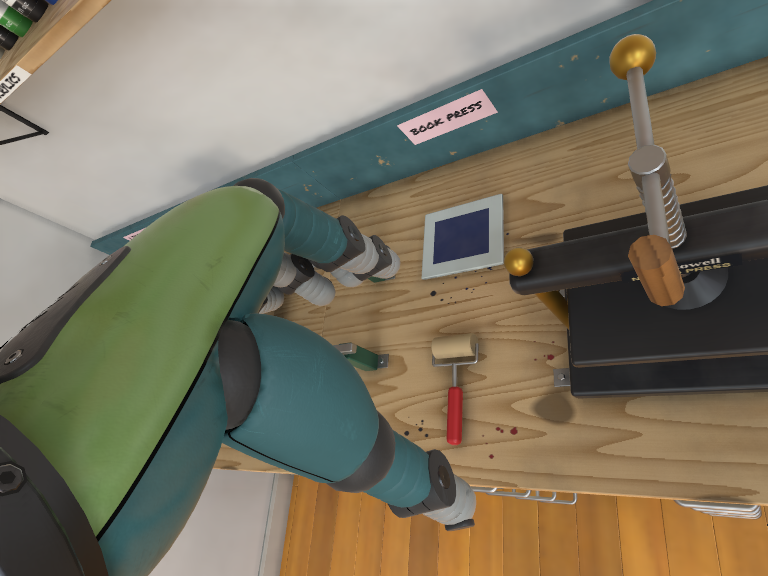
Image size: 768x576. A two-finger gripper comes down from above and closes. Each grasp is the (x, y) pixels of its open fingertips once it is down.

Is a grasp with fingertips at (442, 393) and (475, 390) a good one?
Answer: Yes

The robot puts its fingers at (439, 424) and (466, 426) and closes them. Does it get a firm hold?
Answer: No

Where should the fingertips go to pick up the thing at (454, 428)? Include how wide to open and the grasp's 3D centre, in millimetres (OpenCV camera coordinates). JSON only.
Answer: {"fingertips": [[445, 377], [471, 378]], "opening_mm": 47, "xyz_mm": [120, 145, 801]}

